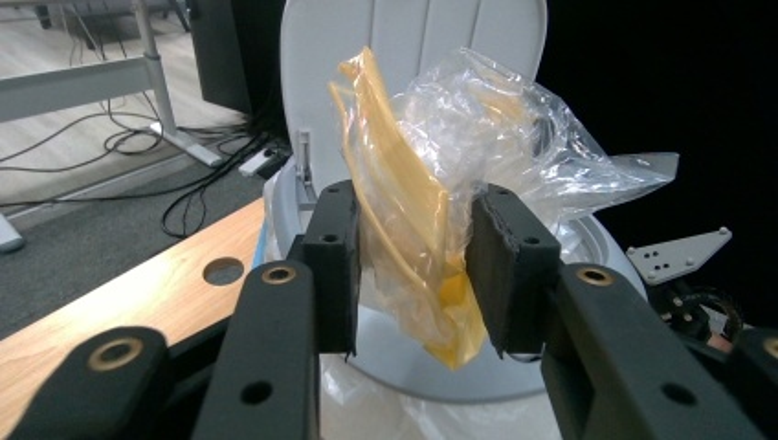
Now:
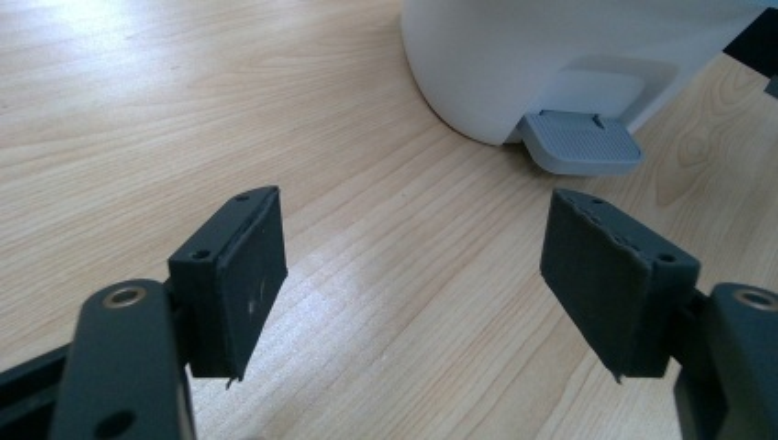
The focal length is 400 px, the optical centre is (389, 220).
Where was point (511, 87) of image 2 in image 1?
out of view
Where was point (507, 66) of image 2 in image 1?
out of view
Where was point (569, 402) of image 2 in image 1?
out of view
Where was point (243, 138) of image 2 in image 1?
out of view
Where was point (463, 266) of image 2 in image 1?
out of view
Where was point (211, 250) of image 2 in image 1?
on the gripper
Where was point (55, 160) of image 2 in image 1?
out of view
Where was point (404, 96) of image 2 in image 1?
out of view
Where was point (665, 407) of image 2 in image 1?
out of view
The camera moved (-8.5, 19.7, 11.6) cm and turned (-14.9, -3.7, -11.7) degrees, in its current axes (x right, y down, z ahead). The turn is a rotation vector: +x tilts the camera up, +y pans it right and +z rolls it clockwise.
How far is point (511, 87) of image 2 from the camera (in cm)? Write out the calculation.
In image 1: out of view, so can't triangulate
Depth: about 21.5 cm
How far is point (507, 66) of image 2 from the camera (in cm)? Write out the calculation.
In image 1: out of view, so can't triangulate
Depth: about 20.7 cm
